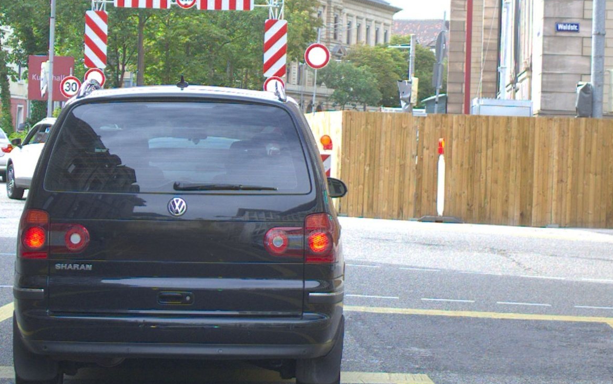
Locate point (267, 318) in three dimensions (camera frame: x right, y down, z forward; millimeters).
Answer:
(-188, 610, 8805)

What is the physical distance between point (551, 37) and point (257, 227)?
3351 centimetres

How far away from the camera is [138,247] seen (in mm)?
8810

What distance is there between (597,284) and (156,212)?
469 inches

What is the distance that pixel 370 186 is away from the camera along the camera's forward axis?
1349 inches

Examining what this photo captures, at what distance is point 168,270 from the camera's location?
883 cm

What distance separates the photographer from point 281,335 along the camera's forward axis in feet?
28.9

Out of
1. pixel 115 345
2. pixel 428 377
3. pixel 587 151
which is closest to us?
pixel 115 345

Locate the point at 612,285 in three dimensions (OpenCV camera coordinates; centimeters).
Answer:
(336, 102, 2004)

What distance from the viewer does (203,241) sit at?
8.81 metres

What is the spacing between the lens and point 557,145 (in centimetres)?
3313

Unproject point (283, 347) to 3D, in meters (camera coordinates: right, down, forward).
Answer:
(-0.12, 0.76, 8.84)

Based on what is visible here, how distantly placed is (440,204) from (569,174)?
95.1 inches

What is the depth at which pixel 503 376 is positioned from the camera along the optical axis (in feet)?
37.8

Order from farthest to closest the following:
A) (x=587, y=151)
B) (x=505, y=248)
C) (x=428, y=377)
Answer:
(x=587, y=151)
(x=505, y=248)
(x=428, y=377)

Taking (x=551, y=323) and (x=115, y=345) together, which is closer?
(x=115, y=345)

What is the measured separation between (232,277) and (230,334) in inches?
10.9

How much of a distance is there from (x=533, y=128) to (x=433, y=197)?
223 cm

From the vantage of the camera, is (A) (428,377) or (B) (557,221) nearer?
(A) (428,377)

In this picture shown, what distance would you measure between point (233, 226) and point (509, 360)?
13.6 feet

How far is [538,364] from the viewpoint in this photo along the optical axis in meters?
12.2

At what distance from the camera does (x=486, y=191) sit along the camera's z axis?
109 feet

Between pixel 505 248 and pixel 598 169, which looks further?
pixel 598 169
